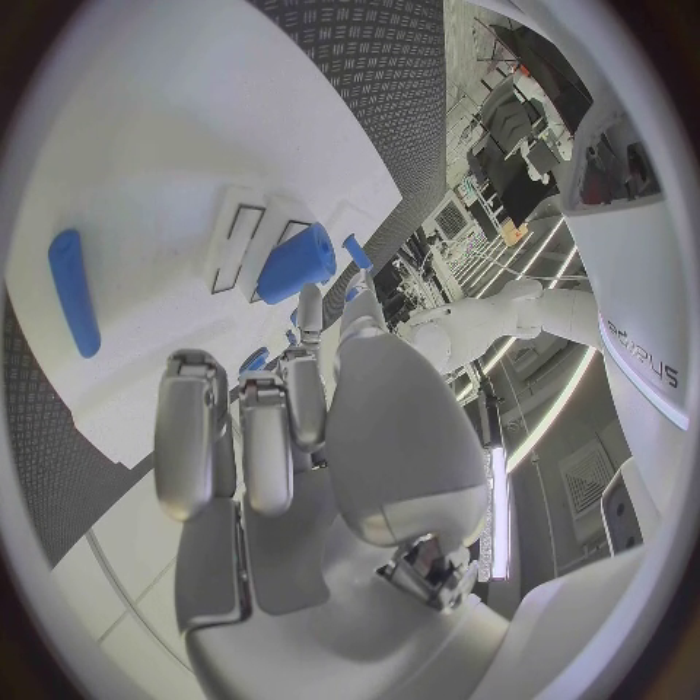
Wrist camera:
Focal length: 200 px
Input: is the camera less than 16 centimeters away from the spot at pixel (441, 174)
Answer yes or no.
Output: No.
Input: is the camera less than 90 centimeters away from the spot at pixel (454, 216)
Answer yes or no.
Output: No.
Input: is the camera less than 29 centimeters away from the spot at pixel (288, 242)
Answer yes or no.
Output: Yes.
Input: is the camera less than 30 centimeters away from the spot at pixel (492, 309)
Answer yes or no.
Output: No.
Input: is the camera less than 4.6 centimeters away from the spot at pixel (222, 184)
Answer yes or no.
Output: No.
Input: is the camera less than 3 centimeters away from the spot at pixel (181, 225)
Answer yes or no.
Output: No.
